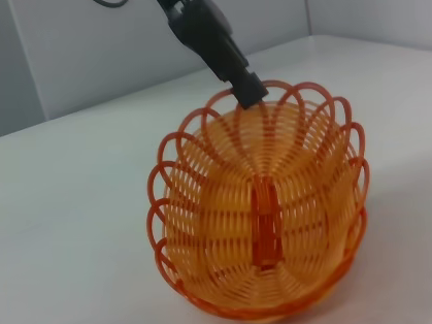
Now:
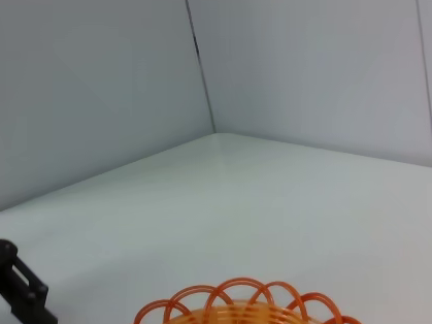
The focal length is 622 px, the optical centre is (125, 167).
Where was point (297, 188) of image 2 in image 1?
[405, 90]
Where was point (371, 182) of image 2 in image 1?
out of view
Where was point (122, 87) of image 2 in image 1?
out of view
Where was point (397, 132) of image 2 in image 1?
out of view
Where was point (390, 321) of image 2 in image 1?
out of view
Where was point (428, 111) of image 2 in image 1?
out of view
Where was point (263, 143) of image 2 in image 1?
[364, 45]
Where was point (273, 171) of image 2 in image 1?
[377, 73]
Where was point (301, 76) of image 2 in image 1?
out of view
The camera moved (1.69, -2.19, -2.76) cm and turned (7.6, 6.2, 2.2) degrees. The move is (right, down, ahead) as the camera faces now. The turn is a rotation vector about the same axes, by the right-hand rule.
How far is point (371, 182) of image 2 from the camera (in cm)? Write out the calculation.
Same point in image 1: out of view, so can't triangulate
Depth ≈ 60.4 cm
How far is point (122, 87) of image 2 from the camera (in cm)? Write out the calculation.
Same point in image 1: out of view, so can't triangulate
Depth ≈ 89.8 cm
